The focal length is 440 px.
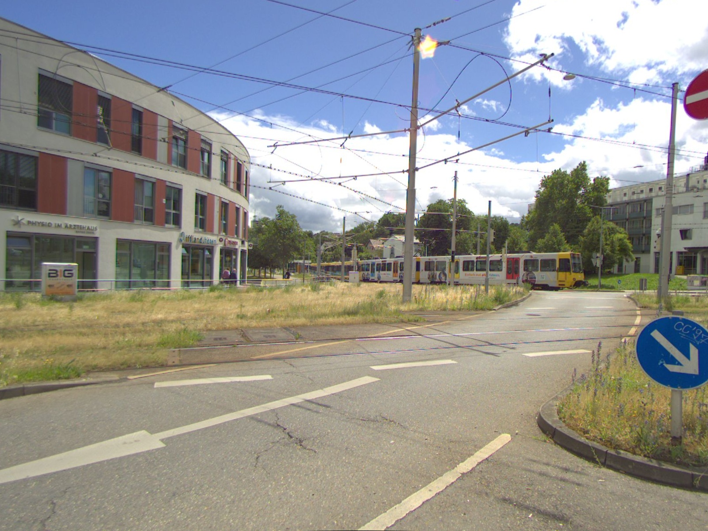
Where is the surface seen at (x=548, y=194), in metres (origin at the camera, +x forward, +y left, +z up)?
(77.10, -34.84, 12.07)

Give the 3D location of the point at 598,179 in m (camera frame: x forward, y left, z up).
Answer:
(74.15, -42.05, 14.24)

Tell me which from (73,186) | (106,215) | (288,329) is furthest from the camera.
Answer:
(106,215)

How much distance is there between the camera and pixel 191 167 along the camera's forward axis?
31791 mm

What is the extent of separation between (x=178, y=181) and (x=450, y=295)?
21.6 m

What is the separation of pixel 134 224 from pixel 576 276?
35470 mm

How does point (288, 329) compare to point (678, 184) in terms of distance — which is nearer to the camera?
point (288, 329)

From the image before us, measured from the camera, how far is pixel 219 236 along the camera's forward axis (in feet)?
117

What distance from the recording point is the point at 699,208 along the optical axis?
62783mm

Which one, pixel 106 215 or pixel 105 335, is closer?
pixel 105 335

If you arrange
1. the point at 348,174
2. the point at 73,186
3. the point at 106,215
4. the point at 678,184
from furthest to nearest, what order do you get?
the point at 678,184, the point at 106,215, the point at 73,186, the point at 348,174

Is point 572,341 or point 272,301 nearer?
point 572,341

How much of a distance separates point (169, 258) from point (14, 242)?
9239 mm

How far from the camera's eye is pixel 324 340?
851 cm

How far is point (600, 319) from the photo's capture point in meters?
12.6

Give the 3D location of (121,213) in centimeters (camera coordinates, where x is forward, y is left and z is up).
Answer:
(2622, 1381, 297)

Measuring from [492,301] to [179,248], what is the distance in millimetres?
22605

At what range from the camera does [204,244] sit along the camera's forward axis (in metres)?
34.1

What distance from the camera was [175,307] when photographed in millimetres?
14116

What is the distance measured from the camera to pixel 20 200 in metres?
21.8

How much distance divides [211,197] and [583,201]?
65.9 metres

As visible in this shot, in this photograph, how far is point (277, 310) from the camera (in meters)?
13.0

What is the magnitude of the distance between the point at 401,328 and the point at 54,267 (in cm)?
1411
